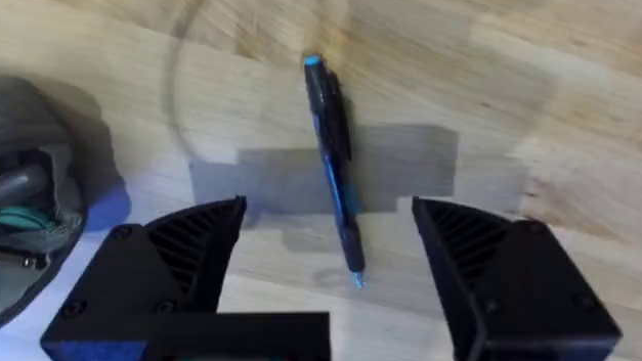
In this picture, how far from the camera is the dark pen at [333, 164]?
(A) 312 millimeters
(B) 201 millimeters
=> B
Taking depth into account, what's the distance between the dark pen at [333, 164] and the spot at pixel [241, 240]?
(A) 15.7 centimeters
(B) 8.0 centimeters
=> B
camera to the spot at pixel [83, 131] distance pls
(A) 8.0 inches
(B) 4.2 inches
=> A
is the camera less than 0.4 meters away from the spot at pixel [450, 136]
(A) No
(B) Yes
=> B
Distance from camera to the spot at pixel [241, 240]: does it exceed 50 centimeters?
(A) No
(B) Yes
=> A
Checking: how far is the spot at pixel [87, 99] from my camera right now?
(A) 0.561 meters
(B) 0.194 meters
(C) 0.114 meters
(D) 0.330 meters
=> B
